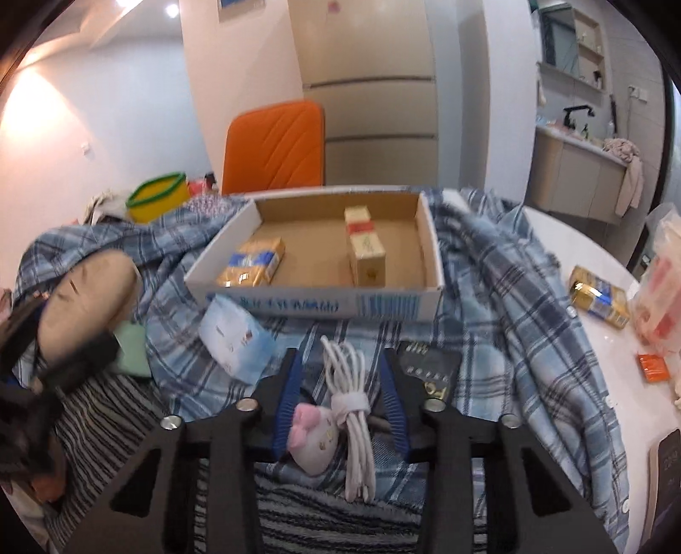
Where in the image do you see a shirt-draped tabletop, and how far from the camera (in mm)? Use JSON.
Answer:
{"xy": [549, 239], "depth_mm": 289}

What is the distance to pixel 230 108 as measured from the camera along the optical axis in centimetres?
129.0

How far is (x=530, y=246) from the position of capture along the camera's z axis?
23.4 cm

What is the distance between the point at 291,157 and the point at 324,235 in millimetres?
277

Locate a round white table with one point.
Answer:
(600, 343)

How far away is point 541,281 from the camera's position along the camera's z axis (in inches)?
7.24

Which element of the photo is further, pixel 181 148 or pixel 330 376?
pixel 181 148

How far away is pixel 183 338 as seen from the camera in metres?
0.225

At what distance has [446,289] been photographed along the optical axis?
23.5 centimetres

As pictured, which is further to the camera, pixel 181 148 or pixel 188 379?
pixel 181 148

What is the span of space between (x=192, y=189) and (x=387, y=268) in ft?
9.721

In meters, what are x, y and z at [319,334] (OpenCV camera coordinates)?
(-0.018, 0.039, 0.213)

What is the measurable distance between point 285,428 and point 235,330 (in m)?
0.130

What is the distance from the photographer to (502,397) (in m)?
0.148

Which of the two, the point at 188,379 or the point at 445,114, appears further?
the point at 445,114

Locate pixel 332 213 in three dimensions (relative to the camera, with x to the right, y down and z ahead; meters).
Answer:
(-0.011, -0.102, 0.352)

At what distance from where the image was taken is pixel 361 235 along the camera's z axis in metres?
0.220

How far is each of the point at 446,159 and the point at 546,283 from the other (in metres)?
1.490

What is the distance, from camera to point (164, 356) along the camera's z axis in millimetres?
201
